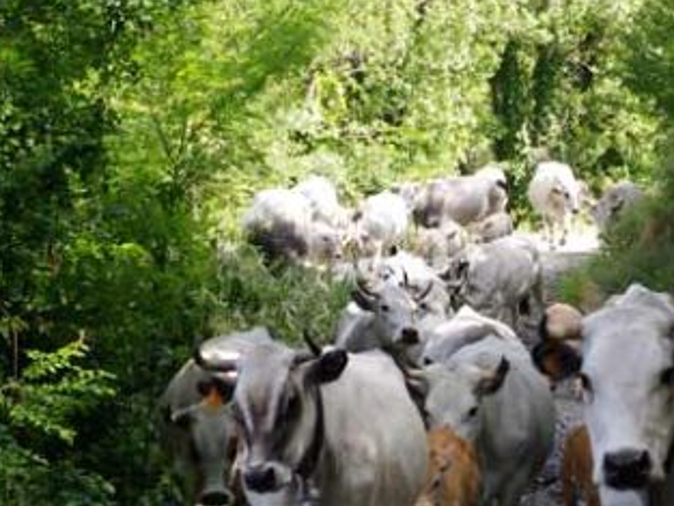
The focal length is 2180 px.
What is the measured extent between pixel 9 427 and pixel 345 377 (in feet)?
12.1

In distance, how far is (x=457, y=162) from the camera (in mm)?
56230

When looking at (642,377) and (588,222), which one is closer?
(642,377)

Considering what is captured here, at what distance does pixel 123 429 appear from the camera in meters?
18.5

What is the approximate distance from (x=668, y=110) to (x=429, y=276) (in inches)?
271

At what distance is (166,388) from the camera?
61.5ft

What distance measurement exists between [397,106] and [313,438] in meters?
40.8

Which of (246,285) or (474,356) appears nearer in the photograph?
(474,356)

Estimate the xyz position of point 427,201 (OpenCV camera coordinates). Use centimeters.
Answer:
(201, -115, 4856)

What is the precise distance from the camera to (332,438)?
13282 mm

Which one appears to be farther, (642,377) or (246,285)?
(246,285)

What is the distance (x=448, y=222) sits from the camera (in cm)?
4753

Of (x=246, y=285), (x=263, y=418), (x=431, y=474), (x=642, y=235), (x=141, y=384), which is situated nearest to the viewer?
(x=263, y=418)

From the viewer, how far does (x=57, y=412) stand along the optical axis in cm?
1667

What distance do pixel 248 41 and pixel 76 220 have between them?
5.27 meters

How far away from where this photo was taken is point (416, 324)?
2338 cm

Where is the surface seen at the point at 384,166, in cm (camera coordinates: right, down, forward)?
(110, -199, 5051)

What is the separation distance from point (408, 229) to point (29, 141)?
1133 inches

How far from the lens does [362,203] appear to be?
46.1m

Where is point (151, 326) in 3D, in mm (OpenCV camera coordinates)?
(-1581, 627, 18782)

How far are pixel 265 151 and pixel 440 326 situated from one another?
4685 mm

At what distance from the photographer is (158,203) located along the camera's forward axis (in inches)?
748

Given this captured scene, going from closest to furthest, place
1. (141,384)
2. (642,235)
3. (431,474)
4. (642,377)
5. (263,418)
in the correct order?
(642,377)
(263,418)
(431,474)
(141,384)
(642,235)
